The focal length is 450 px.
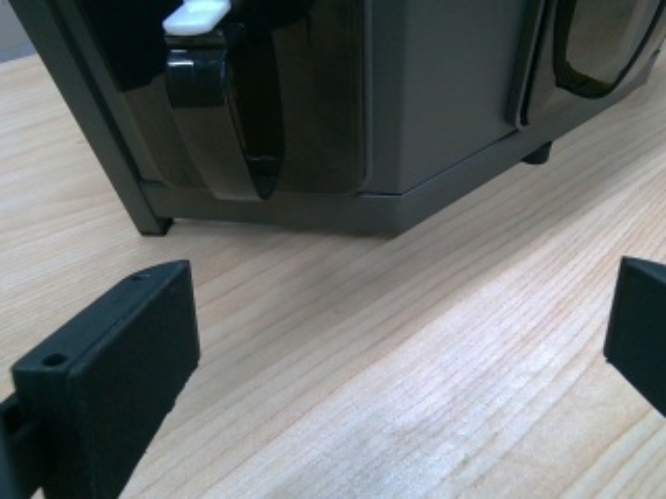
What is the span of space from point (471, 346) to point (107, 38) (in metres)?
0.13

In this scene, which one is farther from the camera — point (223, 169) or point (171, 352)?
point (223, 169)

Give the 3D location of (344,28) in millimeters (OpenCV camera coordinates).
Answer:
(3, -54, 109)

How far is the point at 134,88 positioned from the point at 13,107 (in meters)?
0.24

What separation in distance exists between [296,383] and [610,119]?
0.21m

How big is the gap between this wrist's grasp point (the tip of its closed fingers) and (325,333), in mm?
41

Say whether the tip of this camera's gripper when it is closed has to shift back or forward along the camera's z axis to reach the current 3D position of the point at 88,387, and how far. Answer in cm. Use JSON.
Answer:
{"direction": "back", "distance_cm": 5.2}

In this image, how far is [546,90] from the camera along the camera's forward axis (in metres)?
0.16

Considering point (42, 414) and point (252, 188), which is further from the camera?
point (252, 188)

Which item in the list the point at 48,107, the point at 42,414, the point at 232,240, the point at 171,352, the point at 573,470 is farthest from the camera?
the point at 48,107

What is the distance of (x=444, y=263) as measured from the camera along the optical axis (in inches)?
6.40

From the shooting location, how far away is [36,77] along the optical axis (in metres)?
0.34

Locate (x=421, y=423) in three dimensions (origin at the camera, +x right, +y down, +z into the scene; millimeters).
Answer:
(24, 47, 120)

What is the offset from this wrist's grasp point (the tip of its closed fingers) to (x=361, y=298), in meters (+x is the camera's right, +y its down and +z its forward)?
(-0.005, 0.009, 0.041)

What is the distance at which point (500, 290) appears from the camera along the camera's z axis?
15.1cm

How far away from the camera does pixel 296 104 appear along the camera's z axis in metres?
0.13

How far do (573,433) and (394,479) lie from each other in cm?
4.8

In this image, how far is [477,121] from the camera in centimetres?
15.4

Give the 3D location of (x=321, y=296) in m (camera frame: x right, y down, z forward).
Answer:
(-0.004, 0.016, 0.156)

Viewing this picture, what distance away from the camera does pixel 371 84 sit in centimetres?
12.2

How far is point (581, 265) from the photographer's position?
0.16m

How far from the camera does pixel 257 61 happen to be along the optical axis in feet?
0.38

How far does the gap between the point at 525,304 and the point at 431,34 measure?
0.290 ft

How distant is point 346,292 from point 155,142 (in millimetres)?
77

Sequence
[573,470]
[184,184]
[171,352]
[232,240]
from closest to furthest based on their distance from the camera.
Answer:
[171,352] → [573,470] → [184,184] → [232,240]

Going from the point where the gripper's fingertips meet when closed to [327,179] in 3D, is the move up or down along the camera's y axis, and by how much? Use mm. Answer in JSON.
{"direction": "up", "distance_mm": 30}

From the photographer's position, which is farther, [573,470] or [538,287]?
[538,287]
